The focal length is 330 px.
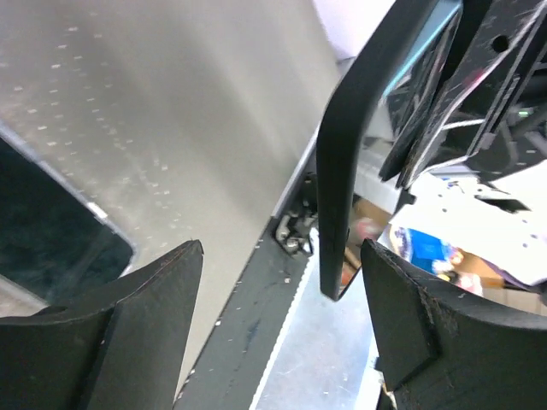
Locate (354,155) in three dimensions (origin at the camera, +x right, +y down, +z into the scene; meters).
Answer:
(0.020, -0.013, 0.088)

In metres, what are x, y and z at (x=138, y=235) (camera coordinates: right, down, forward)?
(-0.123, 0.026, 0.292)

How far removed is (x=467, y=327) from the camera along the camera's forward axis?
0.062 meters

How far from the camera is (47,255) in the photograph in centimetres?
22.6

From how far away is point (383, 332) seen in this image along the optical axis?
0.115 meters

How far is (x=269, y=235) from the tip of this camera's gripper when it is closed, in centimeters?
29.2

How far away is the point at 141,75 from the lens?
0.291 m

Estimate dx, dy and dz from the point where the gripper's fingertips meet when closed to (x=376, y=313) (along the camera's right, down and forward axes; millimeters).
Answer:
(36, 21, -26)

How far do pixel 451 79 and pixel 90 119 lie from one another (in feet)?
0.818

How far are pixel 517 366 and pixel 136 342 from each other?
81 mm

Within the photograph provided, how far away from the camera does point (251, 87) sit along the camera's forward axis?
1.342ft

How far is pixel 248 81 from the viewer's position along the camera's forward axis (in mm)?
404

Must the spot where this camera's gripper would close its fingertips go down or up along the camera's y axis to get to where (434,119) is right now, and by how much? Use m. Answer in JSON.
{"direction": "up", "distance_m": 0.059}

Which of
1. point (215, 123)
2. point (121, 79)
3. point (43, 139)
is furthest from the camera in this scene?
point (215, 123)

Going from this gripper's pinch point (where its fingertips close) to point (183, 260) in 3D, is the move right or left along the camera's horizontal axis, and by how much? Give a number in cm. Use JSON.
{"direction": "left", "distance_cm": 3.5}

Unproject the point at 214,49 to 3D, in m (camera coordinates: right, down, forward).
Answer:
(-0.069, -0.169, 0.359)

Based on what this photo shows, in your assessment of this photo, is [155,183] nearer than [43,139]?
No

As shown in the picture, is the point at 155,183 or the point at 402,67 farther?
the point at 155,183

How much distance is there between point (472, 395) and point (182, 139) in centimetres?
31.1

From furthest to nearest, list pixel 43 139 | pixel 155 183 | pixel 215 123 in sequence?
pixel 215 123, pixel 155 183, pixel 43 139

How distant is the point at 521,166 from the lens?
28.6 cm

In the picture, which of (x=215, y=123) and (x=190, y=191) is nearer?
(x=190, y=191)

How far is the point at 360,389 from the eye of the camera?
0.694 m

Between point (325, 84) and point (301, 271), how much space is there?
1.020 ft

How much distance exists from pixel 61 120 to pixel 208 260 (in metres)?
0.189

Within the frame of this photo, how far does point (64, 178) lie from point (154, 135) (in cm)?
8.7

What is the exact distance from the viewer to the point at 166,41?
31.0 cm
